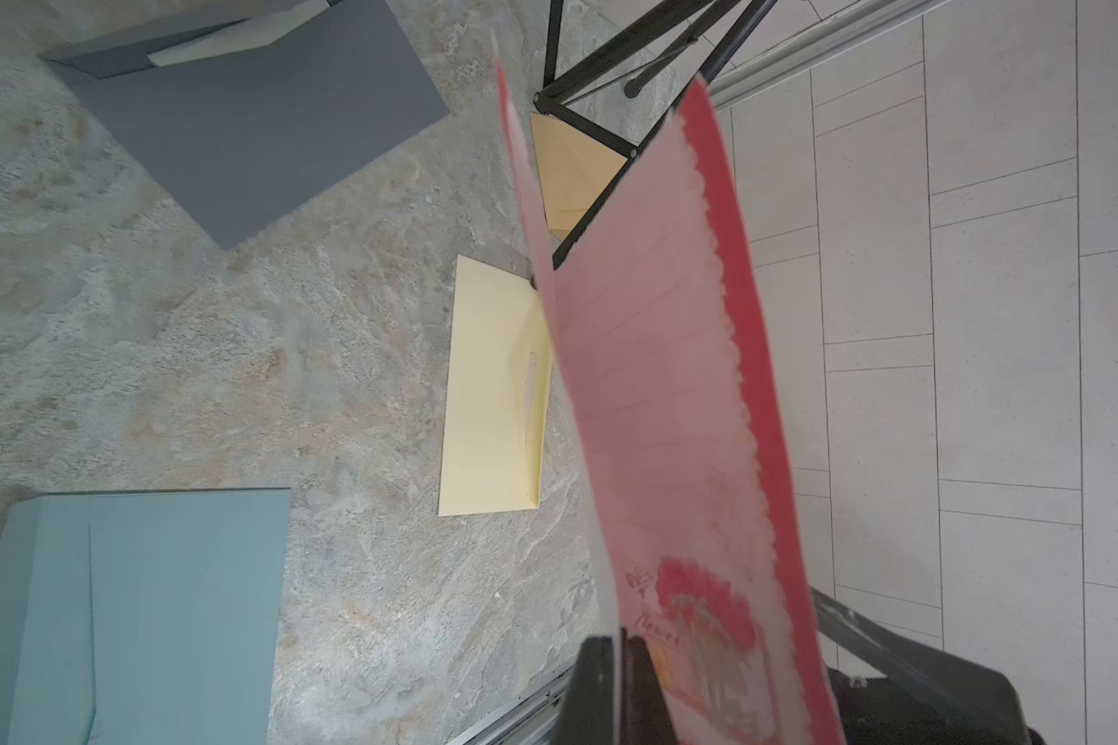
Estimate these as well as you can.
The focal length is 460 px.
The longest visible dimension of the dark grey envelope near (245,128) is 21.1 cm.
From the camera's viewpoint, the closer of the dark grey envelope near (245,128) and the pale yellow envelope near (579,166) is the dark grey envelope.
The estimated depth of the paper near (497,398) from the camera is 44.4 cm.
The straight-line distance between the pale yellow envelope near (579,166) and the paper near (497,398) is 27.1 cm.
